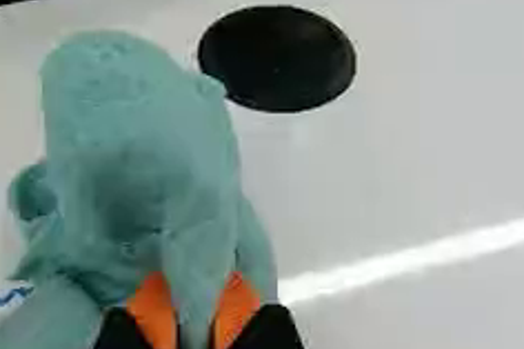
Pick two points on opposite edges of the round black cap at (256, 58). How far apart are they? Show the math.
Real span: about 8.9 cm
Edges: (198, 58), (356, 58)
Span in the image = 356 - 198 = 158 px
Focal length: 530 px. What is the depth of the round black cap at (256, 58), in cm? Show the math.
Depth = focal length * real span / span in the image = 530 * 8.9 / 158 = 29.9 cm
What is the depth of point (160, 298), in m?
0.15
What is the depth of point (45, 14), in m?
0.33
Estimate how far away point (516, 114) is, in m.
0.28
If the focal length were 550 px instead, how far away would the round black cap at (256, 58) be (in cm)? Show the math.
Depth = focal length * real span / span in the image = 550 * 8.9 / 158 = 31.0 cm
